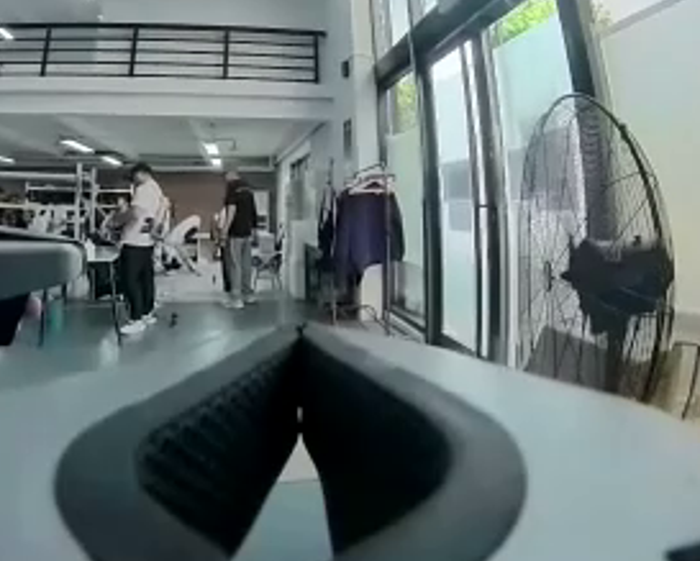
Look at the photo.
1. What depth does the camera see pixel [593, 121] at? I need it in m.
That's 1.554 metres.
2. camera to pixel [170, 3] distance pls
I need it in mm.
Approximately 3783 millimetres.
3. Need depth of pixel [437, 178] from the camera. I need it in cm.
Maybe 301.2 centimetres.
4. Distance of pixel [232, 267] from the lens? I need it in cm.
The camera is 457.3 centimetres from pixel [232, 267].
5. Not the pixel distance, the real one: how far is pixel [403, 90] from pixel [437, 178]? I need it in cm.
I get 107.1 centimetres.
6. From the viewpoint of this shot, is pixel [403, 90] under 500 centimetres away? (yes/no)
yes
